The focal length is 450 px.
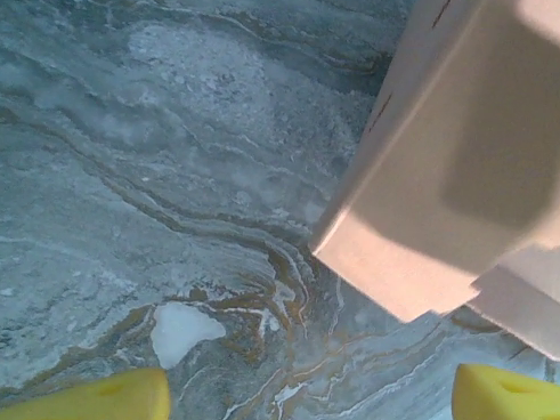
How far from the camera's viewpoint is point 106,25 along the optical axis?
184mm

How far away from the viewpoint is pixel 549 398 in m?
0.07

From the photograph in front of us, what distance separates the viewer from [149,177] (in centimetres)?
15.6

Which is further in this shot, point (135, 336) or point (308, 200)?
point (308, 200)

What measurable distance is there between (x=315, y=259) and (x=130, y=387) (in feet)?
0.31

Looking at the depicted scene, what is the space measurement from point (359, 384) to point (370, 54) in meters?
0.18

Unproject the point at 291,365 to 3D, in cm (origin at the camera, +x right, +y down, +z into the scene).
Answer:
(0.4, 4.9, 14.0)

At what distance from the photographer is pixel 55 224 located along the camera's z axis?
5.37 inches

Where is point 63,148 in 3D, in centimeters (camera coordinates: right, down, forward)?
(-7.1, -2.0, 15.0)

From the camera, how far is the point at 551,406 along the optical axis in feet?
0.22

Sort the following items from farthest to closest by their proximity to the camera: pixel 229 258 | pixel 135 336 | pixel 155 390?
pixel 229 258 → pixel 135 336 → pixel 155 390

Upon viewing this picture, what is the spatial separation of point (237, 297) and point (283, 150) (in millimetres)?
68

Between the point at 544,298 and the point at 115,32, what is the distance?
8.49 inches

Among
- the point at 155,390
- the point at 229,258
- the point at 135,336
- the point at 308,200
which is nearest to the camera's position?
the point at 155,390

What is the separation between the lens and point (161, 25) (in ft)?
0.64

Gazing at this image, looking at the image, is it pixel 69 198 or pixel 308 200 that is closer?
pixel 69 198

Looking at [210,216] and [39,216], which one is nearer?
[39,216]

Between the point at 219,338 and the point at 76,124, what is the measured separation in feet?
0.29

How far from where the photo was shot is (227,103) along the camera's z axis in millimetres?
188

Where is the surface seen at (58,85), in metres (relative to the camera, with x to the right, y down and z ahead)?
(-0.078, -0.044, 0.162)

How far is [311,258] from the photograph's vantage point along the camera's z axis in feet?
0.54

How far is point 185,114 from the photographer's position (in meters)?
0.18

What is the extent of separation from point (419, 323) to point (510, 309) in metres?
0.04
